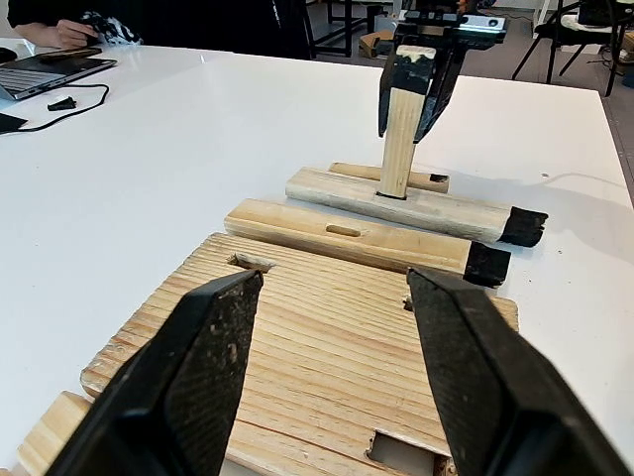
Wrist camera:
Tell me the distance from the viewpoint to pixel x=136, y=234.
Answer: 0.286m
Camera distance of pixel x=448, y=210?
Answer: 0.273m
Find the distance between pixel x=603, y=225 and pixel x=286, y=250.
Answer: 0.297m
Pixel x=136, y=234 to pixel x=528, y=248, how far?
Answer: 0.359m
what is distance of pixel x=603, y=225 to the camera
Answer: 0.282m
